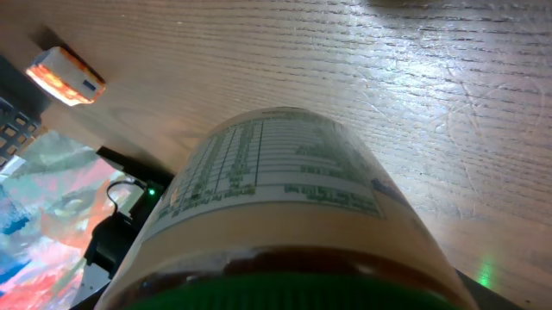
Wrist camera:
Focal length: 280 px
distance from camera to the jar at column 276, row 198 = 0.059 m.
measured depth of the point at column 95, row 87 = 0.279 m.
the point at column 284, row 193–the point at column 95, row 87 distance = 0.295 m.
